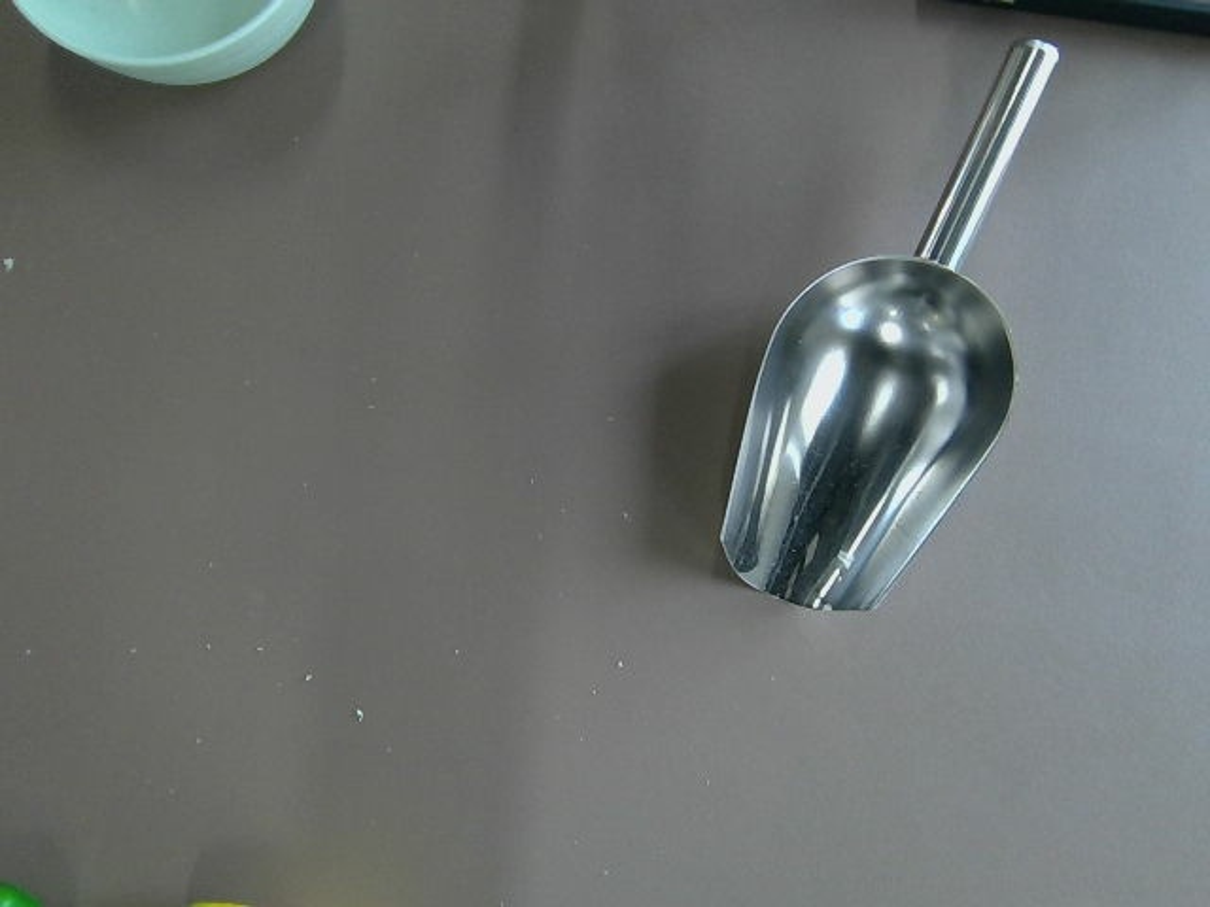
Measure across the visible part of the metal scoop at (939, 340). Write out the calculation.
Actual size: about 8.3 cm
Opposite edges: (834, 270), (1013, 390)
Apparent size = sqrt((1013 - 834)^2 + (390 - 270)^2) = 216 px
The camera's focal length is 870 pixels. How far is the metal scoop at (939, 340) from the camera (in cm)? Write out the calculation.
Distance from the camera = focal length * actual size / apparent size = 870 * 8.3 / 216 = 33.4 cm
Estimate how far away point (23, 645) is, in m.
0.378
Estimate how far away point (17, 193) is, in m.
0.393
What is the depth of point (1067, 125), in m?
0.388
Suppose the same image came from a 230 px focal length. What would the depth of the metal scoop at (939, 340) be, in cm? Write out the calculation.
Distance from the camera = focal length * actual size / apparent size = 230 * 8.3 / 216 = 8.8 cm
